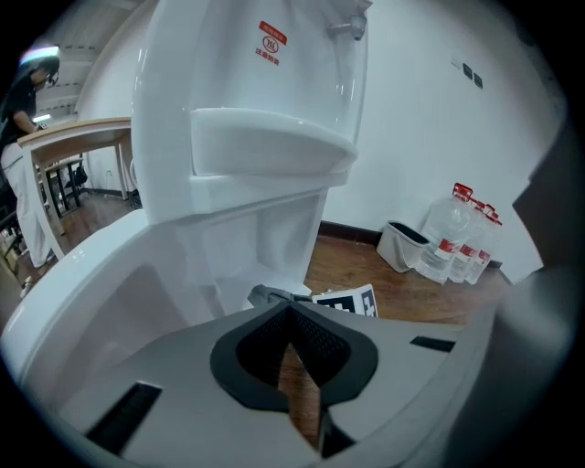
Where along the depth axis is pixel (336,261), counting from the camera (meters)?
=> 0.648
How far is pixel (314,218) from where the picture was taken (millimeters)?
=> 306
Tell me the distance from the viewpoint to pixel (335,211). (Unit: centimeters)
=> 76.1
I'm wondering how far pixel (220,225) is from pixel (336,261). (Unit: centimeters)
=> 54.4
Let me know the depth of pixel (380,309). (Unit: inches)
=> 16.8
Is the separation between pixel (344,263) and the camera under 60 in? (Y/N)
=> Y.
